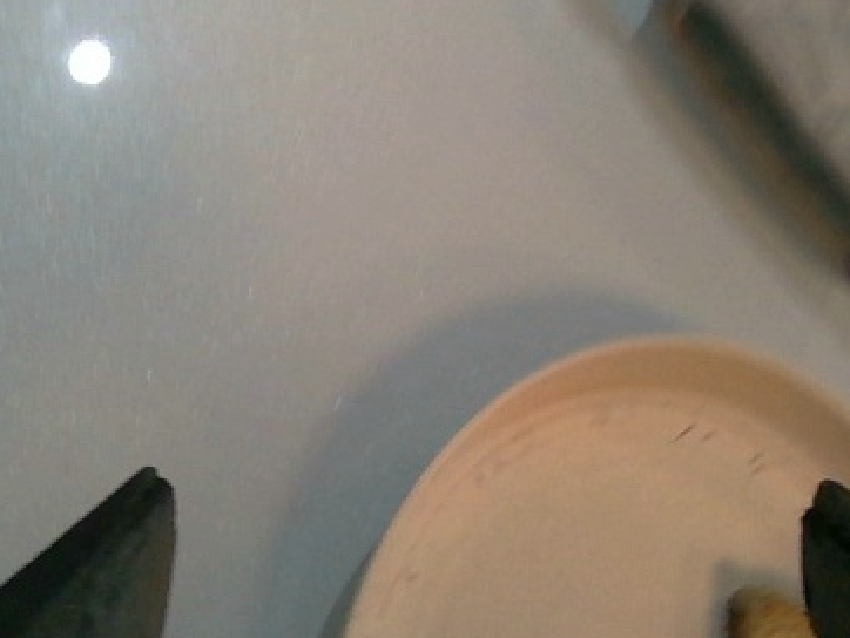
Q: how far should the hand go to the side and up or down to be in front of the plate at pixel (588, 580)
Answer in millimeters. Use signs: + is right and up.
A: (45, -131)
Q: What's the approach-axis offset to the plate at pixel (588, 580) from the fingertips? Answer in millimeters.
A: 114
